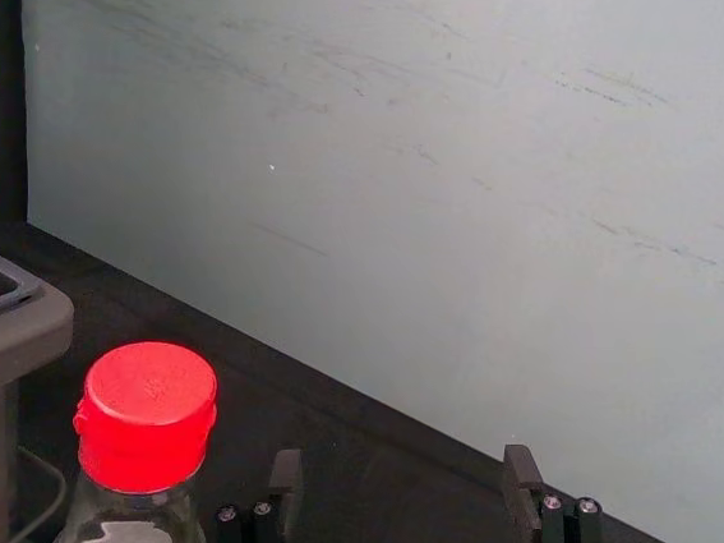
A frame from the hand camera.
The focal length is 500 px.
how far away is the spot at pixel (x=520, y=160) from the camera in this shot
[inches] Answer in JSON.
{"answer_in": 22.8}
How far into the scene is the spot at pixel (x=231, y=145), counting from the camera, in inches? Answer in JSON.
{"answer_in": 27.3}
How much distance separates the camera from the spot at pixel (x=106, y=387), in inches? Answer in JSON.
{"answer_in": 4.2}
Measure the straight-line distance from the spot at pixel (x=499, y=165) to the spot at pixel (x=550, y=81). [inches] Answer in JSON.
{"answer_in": 4.1}
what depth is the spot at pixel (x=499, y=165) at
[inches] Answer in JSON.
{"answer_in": 23.2}
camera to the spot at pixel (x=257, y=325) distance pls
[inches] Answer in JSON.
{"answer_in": 31.0}
